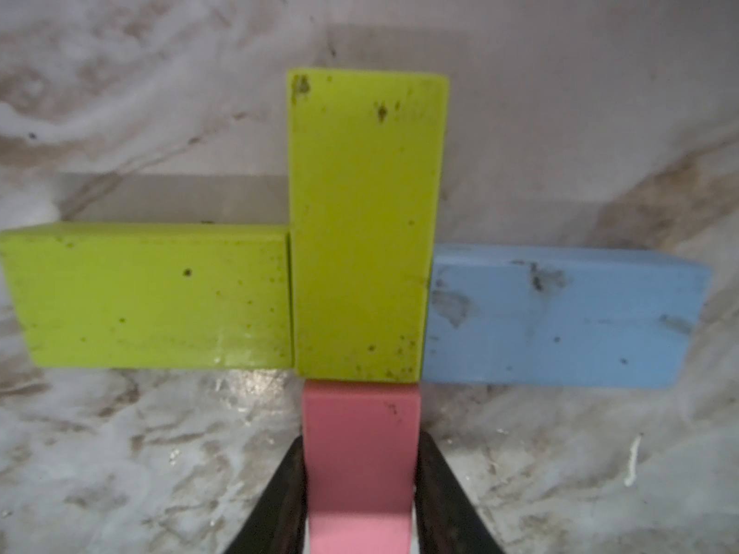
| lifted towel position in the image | No lifted towel in view. |
| the spot at x=327, y=433 depth | 7 centimetres. |
| deeper of the spot at x=306, y=231 and the spot at x=632, y=471 | The spot at x=632, y=471. |
| the pink brick distance from viewpoint | 8 centimetres. |
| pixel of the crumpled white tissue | Crumpled white tissue not found. |
